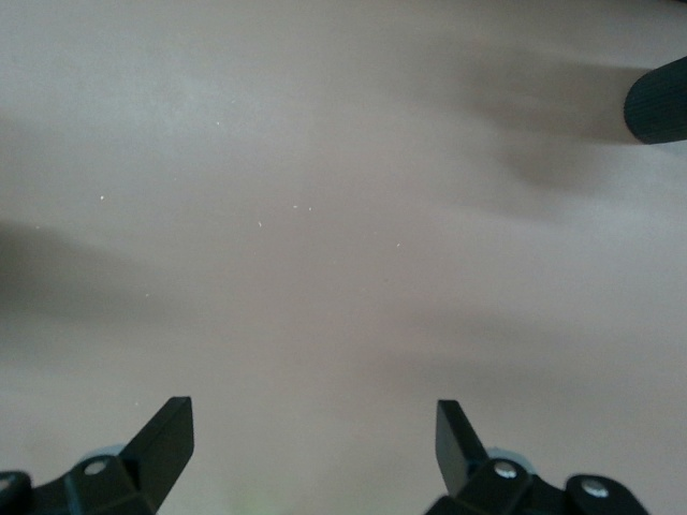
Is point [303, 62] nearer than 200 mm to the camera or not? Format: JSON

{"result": false}

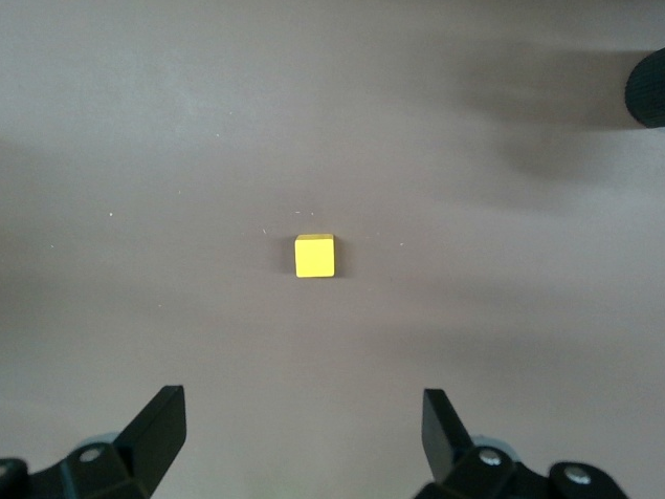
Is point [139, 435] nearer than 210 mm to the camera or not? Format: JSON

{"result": true}

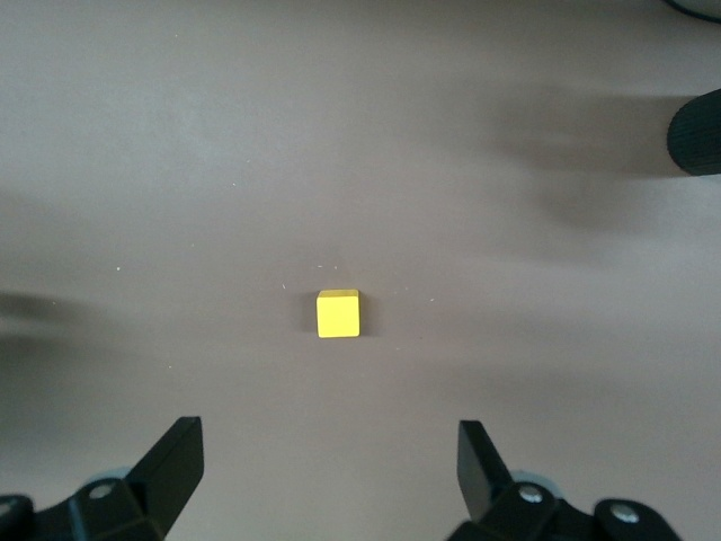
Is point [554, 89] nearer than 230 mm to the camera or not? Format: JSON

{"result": false}

